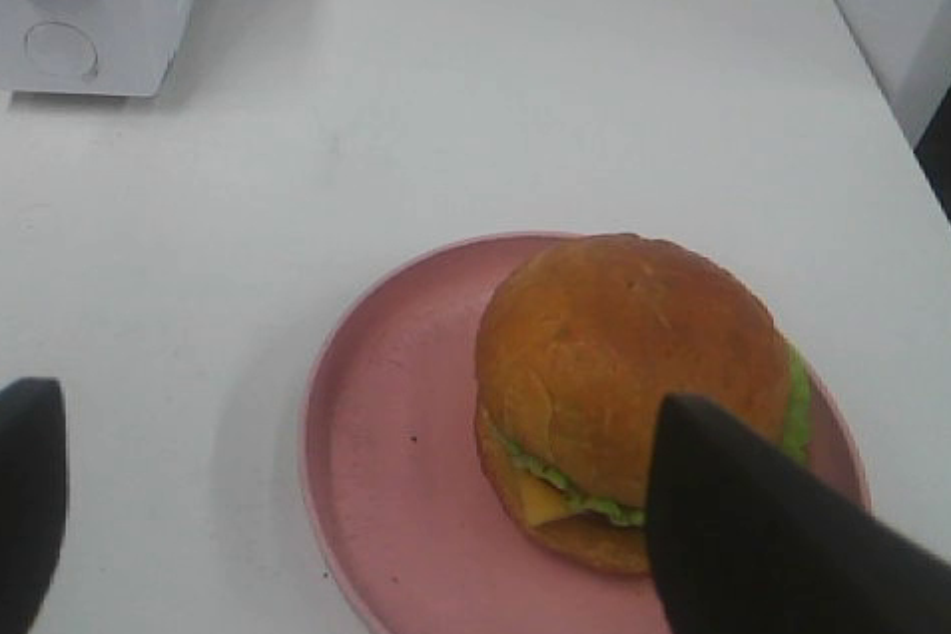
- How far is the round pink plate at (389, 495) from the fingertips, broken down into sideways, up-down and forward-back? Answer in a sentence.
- 1.2 cm to the right, 16.9 cm down and 21.2 cm forward to get there.
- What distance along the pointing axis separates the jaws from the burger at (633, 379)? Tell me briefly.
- Approximately 16.3 cm.
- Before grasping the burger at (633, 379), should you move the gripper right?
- Yes
